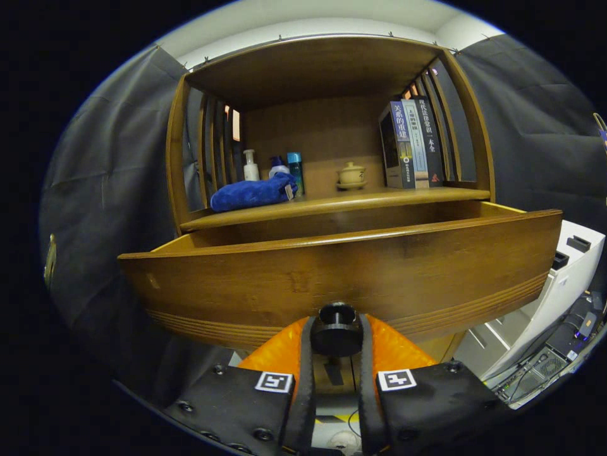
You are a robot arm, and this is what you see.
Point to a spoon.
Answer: This photo doesn't show any spoon.
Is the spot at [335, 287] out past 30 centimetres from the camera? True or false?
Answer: false
